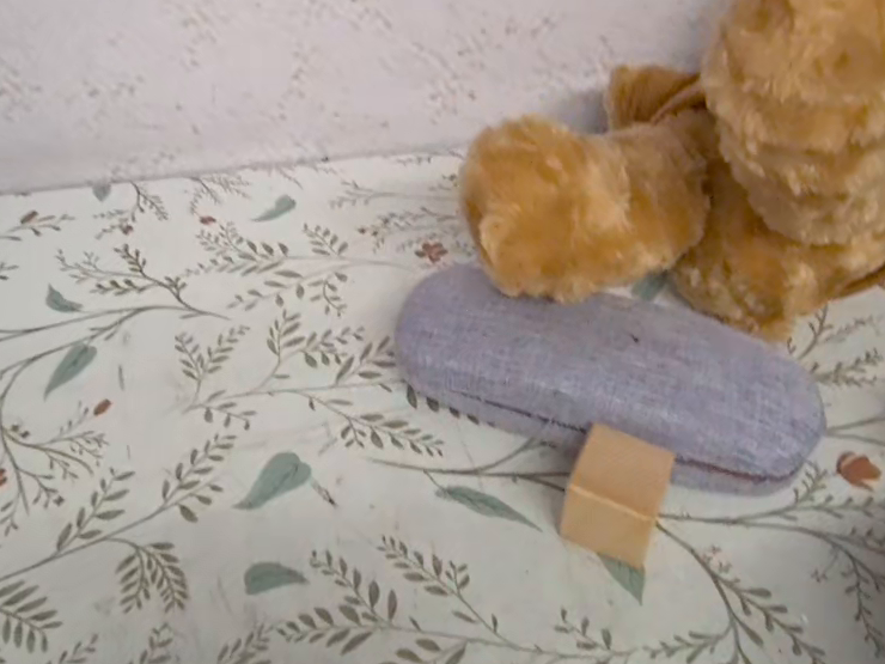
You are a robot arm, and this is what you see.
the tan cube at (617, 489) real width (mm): 29
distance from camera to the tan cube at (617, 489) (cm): 25.7
